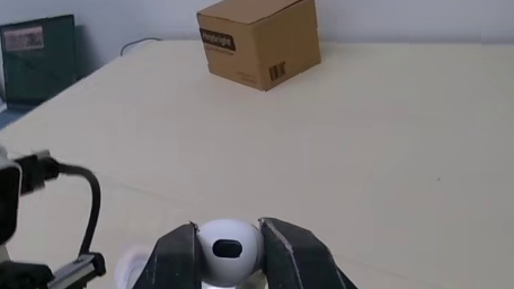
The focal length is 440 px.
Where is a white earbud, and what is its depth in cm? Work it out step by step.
Location: (231, 242)
Endpoints: (227, 219), (238, 283)
Span in the image = sqrt((238 - 227)**2 + (283 - 219)**2) = 65 px
Actual span ~ 1.4 cm
Depth = focal length * actual span / span in the image = 440 * 1.4 / 65 = 9.5 cm
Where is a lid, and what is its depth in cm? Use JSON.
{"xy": [249, 7], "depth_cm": 58.9}
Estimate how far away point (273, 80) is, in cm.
59.4
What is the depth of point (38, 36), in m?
1.015
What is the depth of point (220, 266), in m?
0.092
